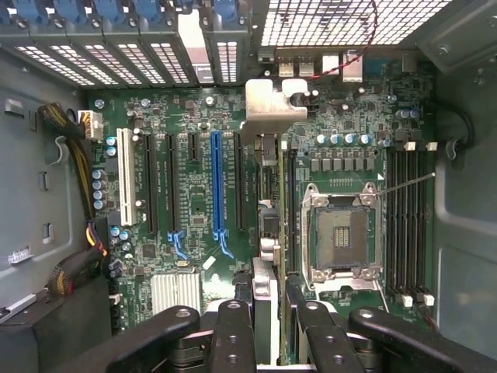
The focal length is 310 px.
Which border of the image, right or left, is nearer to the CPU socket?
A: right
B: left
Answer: A
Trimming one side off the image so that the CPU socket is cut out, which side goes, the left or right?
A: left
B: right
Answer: B
